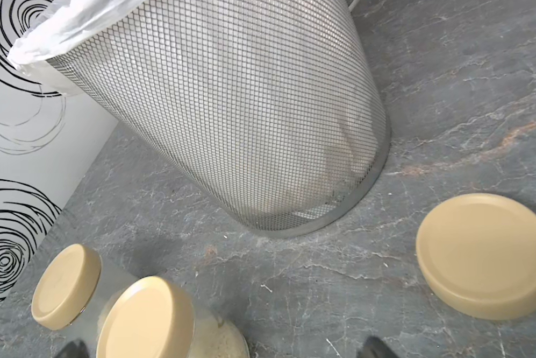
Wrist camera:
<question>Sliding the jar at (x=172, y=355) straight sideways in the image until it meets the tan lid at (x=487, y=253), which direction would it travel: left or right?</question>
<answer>Right</answer>
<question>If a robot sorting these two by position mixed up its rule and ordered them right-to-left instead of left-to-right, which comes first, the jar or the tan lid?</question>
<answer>The tan lid</answer>
